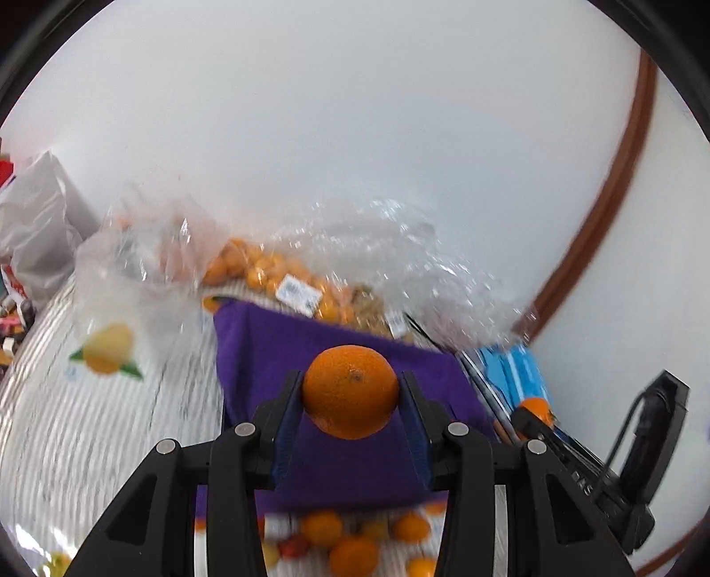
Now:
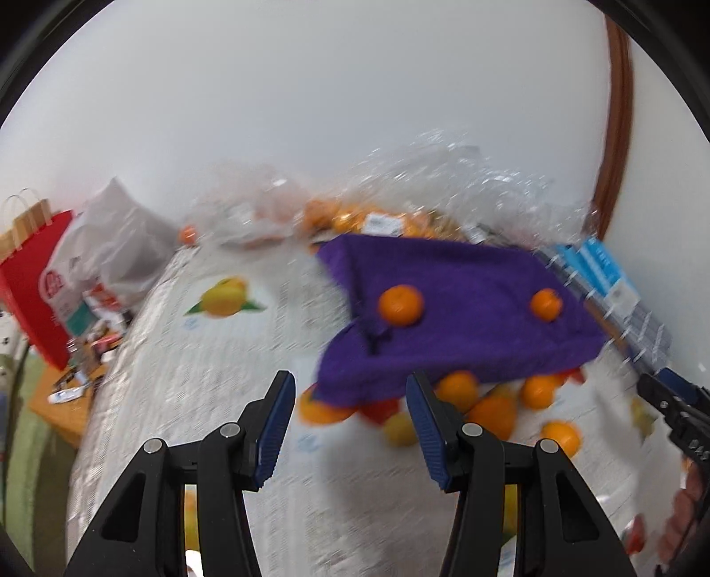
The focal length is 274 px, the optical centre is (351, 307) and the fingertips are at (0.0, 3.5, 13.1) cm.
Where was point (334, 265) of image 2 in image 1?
[227, 338]
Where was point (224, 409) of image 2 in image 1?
[92, 489]
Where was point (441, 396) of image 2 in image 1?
[304, 531]
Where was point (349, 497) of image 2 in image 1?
out of view
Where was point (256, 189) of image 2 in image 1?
[167, 223]
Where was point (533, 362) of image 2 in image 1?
[407, 502]
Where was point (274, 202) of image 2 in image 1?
[182, 242]
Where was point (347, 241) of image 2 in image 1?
[248, 312]
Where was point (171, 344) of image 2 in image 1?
[51, 392]
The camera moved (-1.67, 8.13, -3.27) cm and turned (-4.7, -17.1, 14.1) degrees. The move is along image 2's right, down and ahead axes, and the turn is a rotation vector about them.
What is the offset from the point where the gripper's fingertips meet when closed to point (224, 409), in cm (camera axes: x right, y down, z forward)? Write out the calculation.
In image 1: (92, 489)
Lens distortion: too large to triangulate
Estimated depth ≈ 18.5 cm
Right of the camera ≈ -9.8 cm
Down from the camera ≈ 7.9 cm
Offset = (right, down, depth) − fingertips = (-9.8, 7.9, 18.5) − (0.0, 3.5, 13.1) = (-9.8, 4.4, 5.4) cm
Is that point where the fingertips would close? no
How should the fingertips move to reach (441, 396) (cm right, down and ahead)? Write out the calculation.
In image 1: (304, 531)
Lens distortion: too large to triangulate
Estimated depth ≈ 19.0 cm
Right of the camera ≈ 6.8 cm
Down from the camera ≈ 6.7 cm
Offset = (right, down, depth) − fingertips = (6.8, 6.7, 19.0) − (0.0, 3.5, 13.1) = (6.8, 3.2, 5.9) cm
Is that point where the fingertips would close? no
